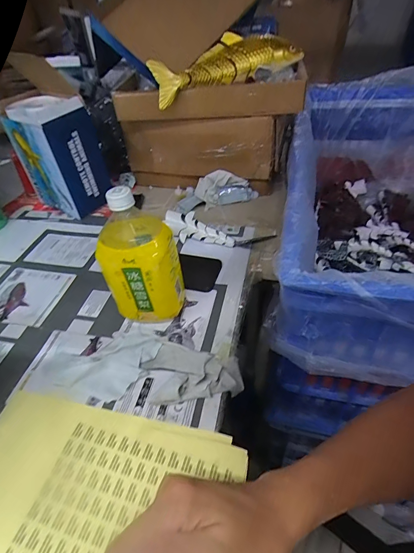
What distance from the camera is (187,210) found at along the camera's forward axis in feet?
2.33

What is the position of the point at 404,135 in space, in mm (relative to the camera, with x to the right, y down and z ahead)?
(579, -412, 946)

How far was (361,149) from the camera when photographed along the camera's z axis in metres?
1.01

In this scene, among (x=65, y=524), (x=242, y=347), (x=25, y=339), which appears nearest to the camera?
(x=65, y=524)

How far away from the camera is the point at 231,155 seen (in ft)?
2.26

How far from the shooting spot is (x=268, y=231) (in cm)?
66.2

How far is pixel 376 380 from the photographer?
1.475 ft

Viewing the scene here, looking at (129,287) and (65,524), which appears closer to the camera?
(65,524)

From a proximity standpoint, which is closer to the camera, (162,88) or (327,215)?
(162,88)

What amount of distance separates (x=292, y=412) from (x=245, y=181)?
1.665ft

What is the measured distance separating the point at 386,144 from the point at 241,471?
1.01 metres

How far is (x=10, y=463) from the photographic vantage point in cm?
36.0

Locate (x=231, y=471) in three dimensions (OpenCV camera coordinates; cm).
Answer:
(2.6, 20.5, 34.1)

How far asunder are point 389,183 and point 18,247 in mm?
1079

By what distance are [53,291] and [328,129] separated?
918 millimetres

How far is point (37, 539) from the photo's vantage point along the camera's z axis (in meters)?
0.31

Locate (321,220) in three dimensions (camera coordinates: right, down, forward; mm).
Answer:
(381, -184, 1074)

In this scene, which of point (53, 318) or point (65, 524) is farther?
point (53, 318)

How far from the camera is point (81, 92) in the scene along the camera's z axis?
76.6cm

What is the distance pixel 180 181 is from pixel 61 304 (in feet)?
1.35

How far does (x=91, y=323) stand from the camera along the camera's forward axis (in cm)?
50.2

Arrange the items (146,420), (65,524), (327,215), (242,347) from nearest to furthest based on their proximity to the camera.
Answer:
(65,524) < (146,420) < (242,347) < (327,215)

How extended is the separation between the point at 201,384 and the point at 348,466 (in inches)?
7.22
